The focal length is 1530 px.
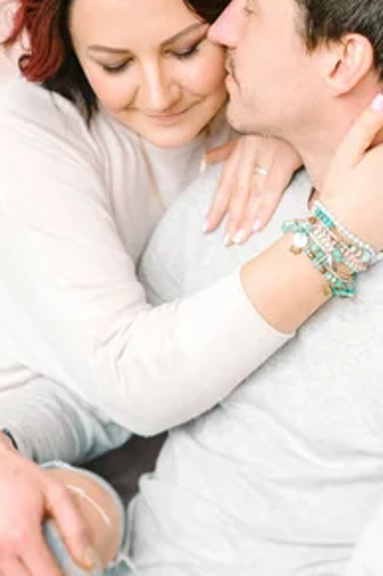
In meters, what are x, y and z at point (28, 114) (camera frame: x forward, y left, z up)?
(1.52, 0.16, 0.17)

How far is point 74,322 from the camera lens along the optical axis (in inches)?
56.5

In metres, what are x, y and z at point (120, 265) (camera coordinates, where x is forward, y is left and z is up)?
(1.47, 0.07, 0.02)

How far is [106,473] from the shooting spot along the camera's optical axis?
5.70 ft

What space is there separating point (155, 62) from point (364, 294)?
0.30m

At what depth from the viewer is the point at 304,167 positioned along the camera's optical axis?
1.51 meters

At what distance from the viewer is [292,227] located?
4.41 ft

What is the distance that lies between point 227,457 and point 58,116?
385 mm

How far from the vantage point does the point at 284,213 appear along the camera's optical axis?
4.91 feet

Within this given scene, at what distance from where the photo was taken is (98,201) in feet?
4.98

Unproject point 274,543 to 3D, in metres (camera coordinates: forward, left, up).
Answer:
(1.44, -0.08, -0.24)

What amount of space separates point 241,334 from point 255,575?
0.80 ft

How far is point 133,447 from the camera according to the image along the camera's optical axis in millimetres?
1729

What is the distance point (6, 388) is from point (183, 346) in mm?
278

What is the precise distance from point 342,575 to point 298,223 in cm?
31

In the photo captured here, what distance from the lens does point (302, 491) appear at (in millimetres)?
1437

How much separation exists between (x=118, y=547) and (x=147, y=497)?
85 millimetres

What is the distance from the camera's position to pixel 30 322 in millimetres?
1541
